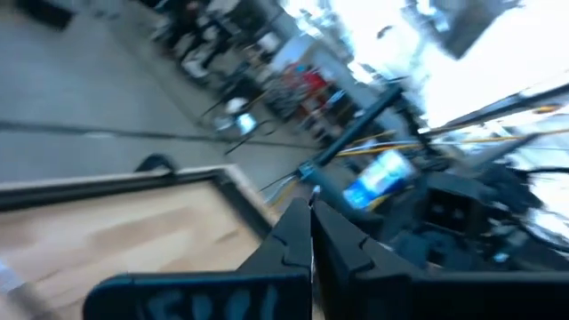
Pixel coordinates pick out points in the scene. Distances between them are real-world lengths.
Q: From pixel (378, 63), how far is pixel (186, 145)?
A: 11.0 feet
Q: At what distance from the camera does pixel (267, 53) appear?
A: 15.5 feet
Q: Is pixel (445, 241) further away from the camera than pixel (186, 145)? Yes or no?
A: no
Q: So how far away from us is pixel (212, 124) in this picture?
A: 10.9 feet
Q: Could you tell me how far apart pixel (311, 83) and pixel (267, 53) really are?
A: 2.9 feet
